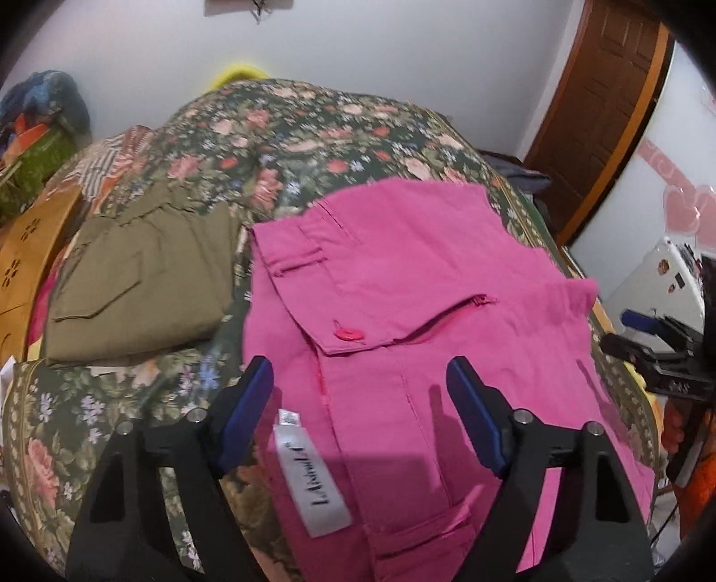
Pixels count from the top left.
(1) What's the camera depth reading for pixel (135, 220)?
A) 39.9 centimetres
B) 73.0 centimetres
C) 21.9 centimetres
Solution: C
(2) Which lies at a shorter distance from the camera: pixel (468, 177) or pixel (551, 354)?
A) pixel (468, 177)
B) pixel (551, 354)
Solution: B
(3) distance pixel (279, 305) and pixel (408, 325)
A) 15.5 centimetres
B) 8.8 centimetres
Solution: B
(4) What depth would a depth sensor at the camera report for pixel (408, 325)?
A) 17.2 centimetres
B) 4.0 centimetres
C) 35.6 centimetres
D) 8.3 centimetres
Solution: A
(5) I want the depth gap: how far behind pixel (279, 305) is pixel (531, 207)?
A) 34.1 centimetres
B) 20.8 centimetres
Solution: B
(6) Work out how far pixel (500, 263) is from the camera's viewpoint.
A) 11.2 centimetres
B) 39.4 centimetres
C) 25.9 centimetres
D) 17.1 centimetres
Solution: C
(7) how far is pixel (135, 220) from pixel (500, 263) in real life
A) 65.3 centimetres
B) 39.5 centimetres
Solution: B
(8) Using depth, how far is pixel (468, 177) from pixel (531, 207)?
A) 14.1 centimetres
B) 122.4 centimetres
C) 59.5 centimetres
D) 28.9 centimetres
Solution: A
